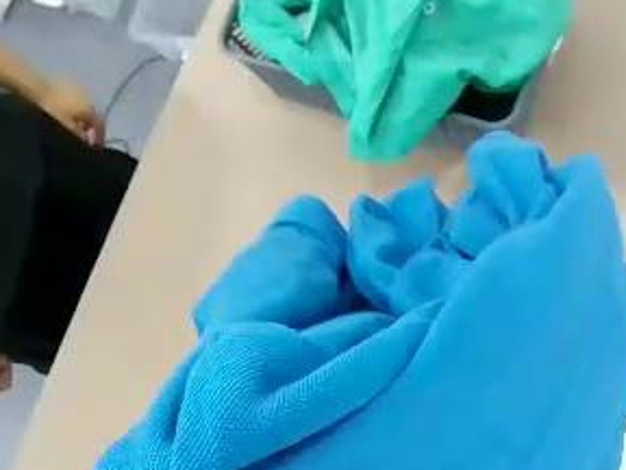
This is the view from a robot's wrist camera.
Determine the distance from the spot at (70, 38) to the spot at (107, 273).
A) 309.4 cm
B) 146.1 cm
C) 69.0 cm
B)
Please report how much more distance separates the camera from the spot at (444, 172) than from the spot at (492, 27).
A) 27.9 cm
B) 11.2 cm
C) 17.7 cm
C)
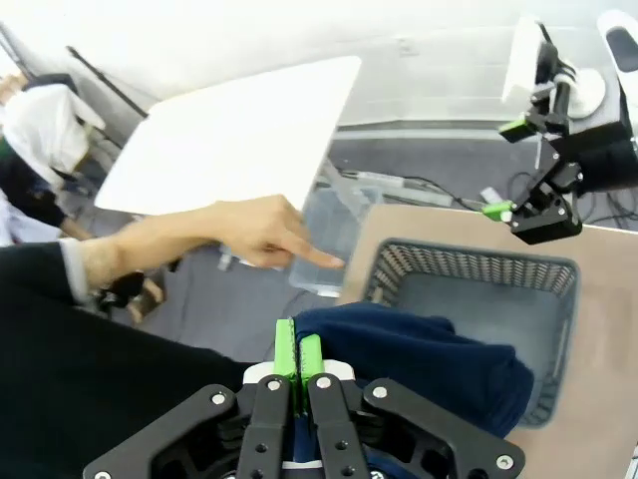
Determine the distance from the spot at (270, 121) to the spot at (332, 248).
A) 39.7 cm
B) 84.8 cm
B)
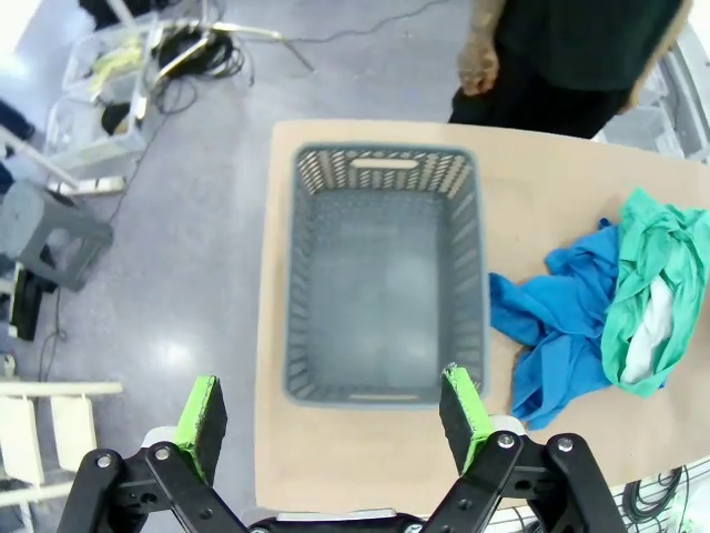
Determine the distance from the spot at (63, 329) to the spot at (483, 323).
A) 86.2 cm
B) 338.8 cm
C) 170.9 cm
C)
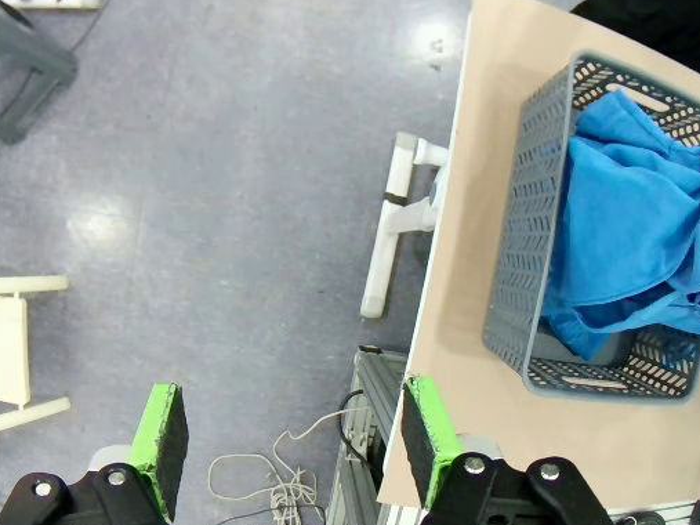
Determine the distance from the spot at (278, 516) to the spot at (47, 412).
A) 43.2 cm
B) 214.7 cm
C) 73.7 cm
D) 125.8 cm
C)
